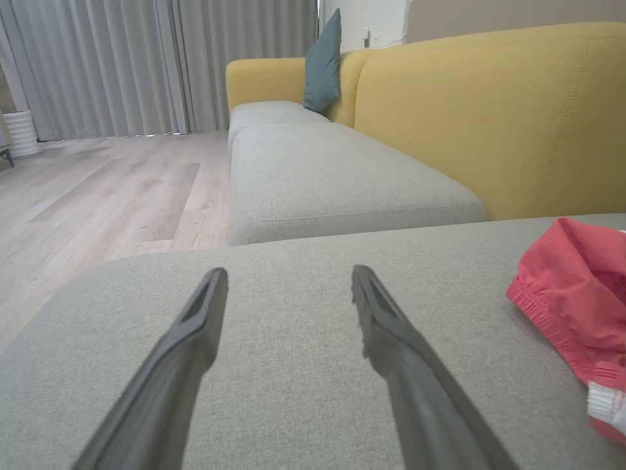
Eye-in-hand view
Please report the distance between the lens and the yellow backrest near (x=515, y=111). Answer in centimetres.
69.3 cm.
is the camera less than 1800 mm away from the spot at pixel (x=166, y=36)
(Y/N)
N.
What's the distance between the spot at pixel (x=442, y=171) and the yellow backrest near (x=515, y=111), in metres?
0.261 m.
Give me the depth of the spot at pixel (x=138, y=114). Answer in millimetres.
3327 mm.
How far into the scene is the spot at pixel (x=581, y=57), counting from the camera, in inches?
23.2 in.
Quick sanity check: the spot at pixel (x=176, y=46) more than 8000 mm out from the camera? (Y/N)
N.
